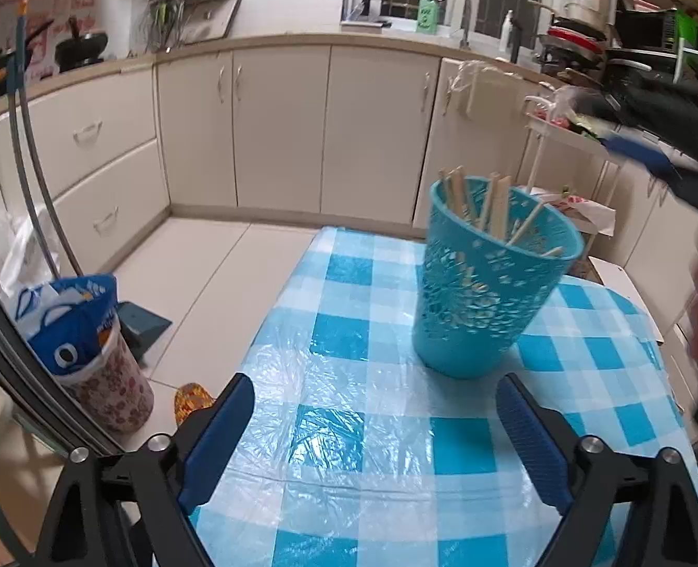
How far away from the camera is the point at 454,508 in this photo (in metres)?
0.188

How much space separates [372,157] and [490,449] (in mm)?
1071

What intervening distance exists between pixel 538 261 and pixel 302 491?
0.755ft

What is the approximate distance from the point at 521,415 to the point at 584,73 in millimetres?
1536

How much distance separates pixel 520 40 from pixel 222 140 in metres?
1.426

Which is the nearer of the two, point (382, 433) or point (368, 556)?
point (368, 556)

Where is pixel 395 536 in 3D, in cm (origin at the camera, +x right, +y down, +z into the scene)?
(2.8, 17.7, 17.1)

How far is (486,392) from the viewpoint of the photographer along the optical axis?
276 millimetres

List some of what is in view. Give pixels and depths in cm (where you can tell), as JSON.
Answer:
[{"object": "lined bin", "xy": [95, 357]}, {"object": "blue-and-white checked tablecloth", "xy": [355, 476], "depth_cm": 20.9}, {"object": "teal perforated holder cup", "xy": [485, 284], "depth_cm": 21.0}]

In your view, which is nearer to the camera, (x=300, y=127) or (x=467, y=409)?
(x=467, y=409)

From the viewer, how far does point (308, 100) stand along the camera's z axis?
1.001m

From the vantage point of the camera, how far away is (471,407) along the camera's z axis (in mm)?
263

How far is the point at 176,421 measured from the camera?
634mm

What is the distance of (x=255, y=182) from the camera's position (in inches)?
48.43

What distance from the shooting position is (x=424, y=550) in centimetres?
16.1

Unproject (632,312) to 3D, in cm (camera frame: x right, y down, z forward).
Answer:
(46.0, 4.6, 36.8)

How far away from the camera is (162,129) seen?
3.595 ft

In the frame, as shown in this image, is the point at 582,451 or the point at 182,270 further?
the point at 182,270
